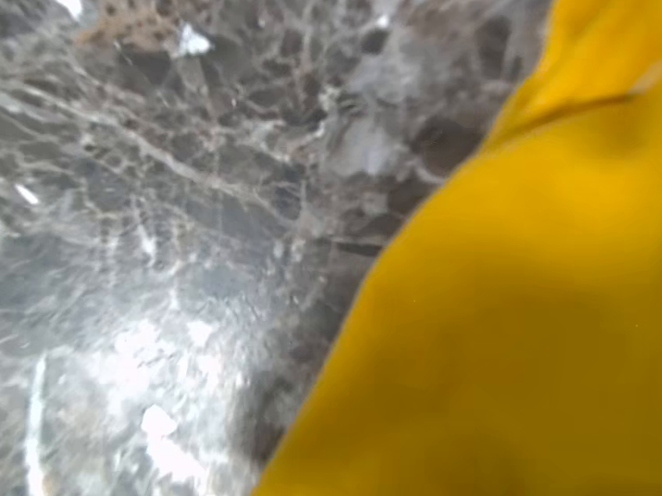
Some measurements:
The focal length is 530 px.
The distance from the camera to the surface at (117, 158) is 0.112 m.
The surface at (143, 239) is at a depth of 0.113 m.
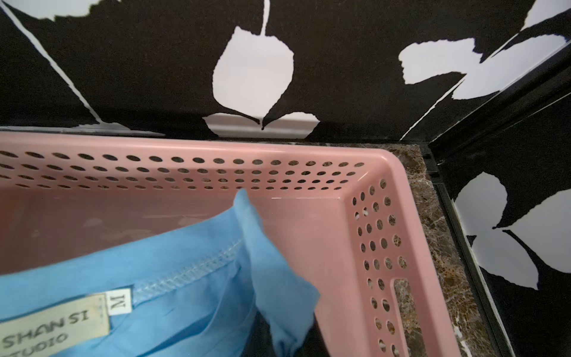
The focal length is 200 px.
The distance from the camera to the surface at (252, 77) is 0.187 m.
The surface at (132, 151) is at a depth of 0.133 m.
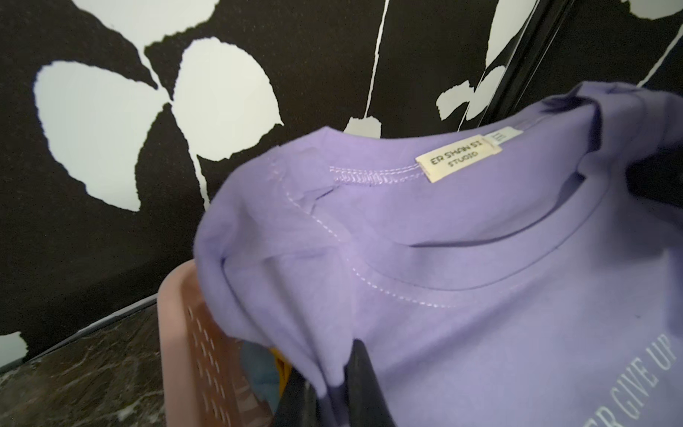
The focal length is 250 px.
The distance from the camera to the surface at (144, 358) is 0.184 m.
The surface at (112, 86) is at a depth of 0.143 m.
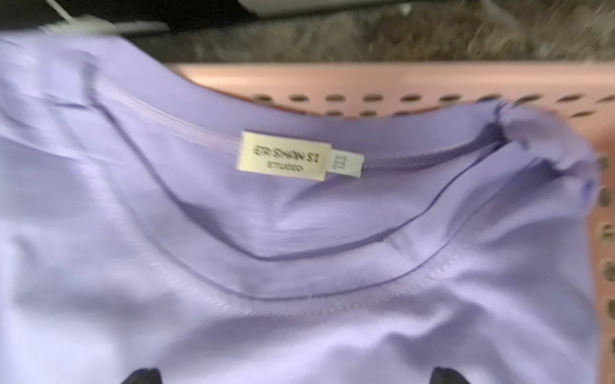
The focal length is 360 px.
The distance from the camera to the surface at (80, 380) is 0.137 m.
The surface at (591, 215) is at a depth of 0.168 m.
